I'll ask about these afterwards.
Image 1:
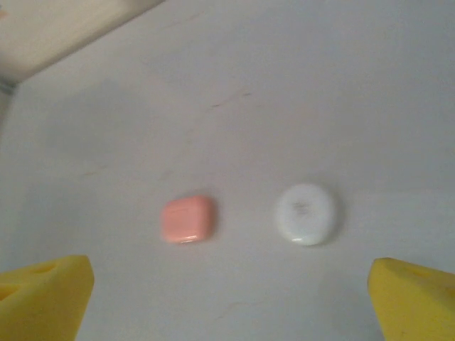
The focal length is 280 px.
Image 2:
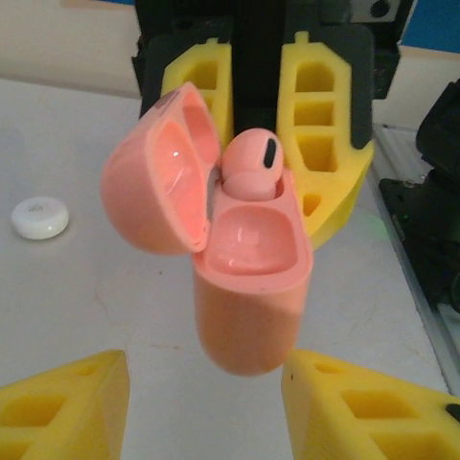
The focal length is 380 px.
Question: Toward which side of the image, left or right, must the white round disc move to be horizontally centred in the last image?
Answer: Right.

